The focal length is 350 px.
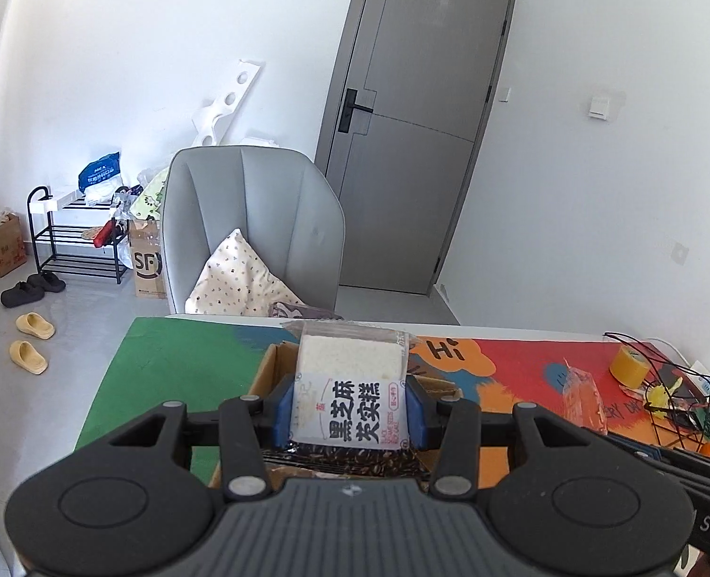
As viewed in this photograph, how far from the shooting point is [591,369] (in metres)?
0.520

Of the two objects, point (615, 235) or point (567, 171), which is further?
point (567, 171)

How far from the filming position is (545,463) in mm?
60

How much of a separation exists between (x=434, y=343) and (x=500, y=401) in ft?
0.433

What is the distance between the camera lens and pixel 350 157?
1.722 metres

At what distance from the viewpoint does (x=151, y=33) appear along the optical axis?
3.865 feet

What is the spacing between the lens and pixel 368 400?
130 millimetres

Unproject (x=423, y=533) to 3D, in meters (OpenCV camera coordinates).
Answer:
(0.011, 0.039, 0.046)

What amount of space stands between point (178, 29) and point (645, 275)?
7.092ft

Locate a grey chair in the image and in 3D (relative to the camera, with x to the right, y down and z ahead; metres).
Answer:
[256,224], at (-0.235, -0.154, 0.809)

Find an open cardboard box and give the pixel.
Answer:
(265, 375)

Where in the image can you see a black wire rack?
(75,236)

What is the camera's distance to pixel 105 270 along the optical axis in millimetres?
1611

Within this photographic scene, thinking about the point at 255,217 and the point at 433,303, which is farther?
the point at 433,303

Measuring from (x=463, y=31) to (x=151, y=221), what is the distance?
6.005 ft

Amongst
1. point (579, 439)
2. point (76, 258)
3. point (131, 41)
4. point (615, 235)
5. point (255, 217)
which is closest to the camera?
point (579, 439)

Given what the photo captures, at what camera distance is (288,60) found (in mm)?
1416

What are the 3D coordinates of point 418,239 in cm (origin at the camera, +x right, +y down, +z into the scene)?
(37.2, -28.7, 203.3)

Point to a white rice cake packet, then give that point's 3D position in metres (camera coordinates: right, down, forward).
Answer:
(350, 389), at (-0.002, 0.039, 0.132)

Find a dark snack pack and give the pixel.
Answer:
(345, 460)

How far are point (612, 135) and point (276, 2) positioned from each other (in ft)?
5.116

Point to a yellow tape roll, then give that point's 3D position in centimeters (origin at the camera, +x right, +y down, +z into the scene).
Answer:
[631,363], at (50.5, 13.2, 48.4)

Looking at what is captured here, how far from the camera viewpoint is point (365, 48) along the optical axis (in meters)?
1.442
